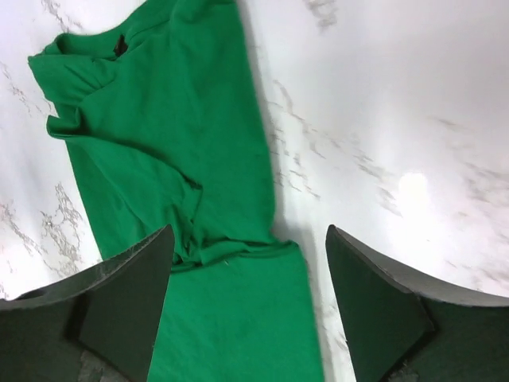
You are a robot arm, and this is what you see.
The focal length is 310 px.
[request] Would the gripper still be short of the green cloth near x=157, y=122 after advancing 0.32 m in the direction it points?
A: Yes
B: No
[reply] B
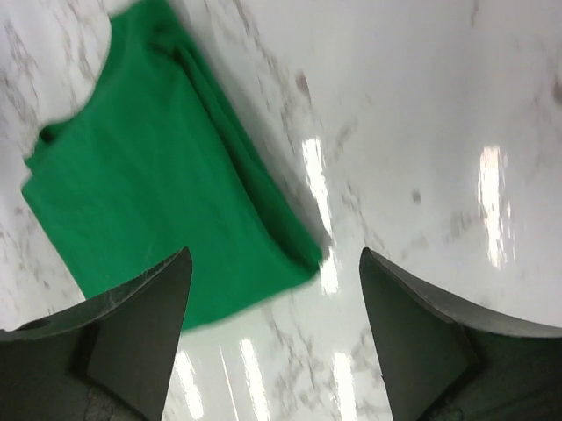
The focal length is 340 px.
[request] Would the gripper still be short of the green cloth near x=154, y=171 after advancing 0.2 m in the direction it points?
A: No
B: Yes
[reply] A
